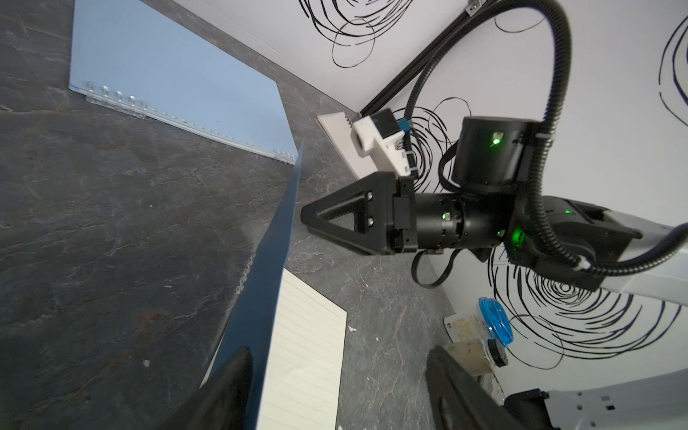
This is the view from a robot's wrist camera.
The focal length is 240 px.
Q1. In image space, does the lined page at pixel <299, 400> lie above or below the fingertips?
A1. below

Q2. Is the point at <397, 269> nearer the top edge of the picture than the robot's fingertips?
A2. yes

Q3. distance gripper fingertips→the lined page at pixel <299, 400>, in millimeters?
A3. 189 mm

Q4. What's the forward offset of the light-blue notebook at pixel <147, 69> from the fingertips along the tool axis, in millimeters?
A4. 253 mm

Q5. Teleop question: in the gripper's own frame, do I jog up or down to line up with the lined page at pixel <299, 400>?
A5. down

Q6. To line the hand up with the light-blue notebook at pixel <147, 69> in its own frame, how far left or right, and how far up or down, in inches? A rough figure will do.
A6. left 9 in, up 4 in

